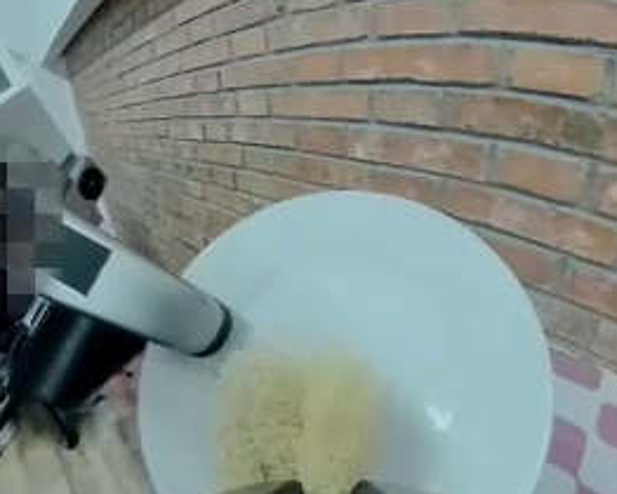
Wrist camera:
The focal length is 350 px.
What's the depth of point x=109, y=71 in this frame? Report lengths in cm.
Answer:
Roughly 131.0 cm.
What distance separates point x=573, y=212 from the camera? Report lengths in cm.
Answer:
Roughly 35.6 cm.
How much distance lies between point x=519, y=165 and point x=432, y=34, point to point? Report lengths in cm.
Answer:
Roughly 19.9 cm.
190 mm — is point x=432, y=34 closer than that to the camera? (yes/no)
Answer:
No.
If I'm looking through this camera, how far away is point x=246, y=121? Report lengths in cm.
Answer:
Roughly 76.4 cm.
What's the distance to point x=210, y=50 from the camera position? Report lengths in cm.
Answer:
Roughly 76.9 cm.
